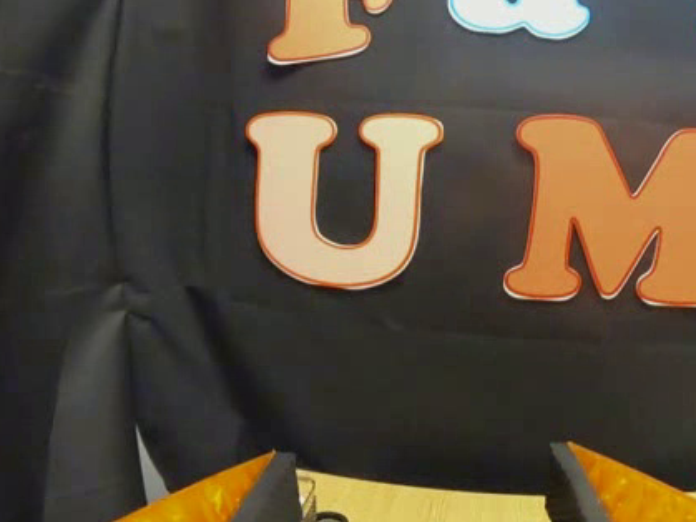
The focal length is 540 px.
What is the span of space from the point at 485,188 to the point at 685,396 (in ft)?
1.687

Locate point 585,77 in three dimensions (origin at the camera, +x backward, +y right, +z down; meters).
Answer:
(-0.705, 0.356, -0.317)

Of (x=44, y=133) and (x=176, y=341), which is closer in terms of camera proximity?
(x=44, y=133)

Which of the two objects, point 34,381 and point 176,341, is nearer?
point 34,381

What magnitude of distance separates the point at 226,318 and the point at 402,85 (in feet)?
1.801

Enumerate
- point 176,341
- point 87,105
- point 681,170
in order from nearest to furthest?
point 681,170
point 87,105
point 176,341

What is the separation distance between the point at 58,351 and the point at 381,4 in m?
0.819

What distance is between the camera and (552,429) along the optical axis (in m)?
0.795

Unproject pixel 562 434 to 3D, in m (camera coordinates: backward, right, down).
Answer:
(-0.792, 0.345, 0.335)

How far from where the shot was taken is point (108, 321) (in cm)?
86.2

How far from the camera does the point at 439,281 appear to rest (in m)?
0.819

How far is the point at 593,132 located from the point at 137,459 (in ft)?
3.300

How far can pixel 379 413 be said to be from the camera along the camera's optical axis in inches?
34.92

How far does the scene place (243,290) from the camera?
36.43 inches

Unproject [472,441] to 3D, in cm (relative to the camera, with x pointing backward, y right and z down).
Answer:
(-84.0, 20.2, 35.1)

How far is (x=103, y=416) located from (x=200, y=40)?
2.490 feet

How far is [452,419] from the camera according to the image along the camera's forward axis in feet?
2.776

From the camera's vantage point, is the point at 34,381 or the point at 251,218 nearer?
the point at 34,381

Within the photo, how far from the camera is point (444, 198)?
79.7cm

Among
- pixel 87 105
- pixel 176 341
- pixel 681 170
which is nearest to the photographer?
pixel 681 170

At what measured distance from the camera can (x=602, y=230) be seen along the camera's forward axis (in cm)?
72.3

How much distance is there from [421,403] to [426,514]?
0.221 metres

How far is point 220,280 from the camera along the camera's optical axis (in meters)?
0.935
